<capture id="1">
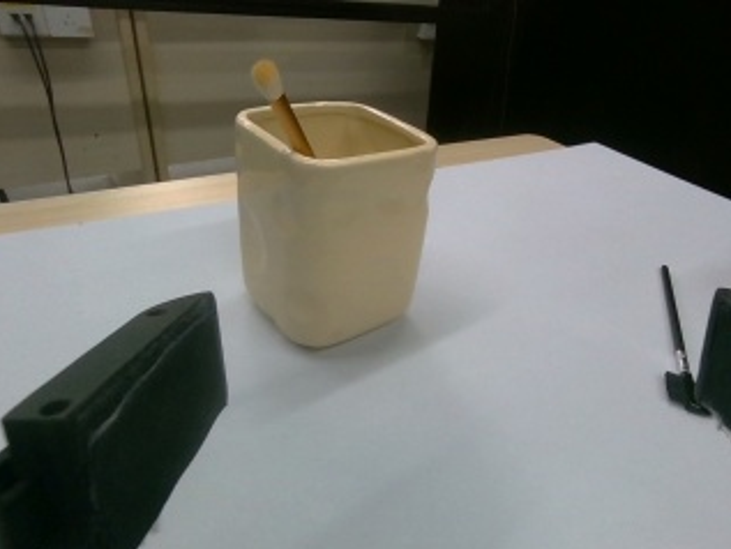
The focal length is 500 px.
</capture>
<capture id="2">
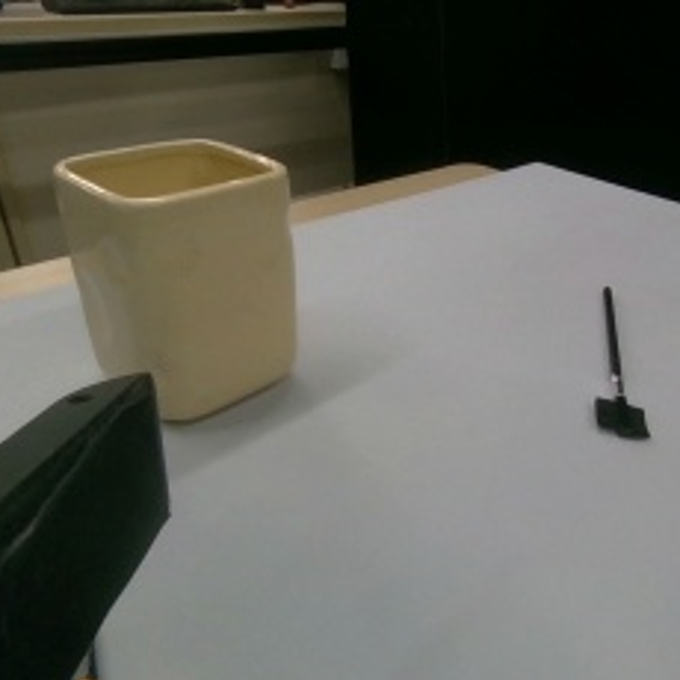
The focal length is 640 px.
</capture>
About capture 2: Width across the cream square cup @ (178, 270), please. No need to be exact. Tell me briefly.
Around 10 centimeters across.

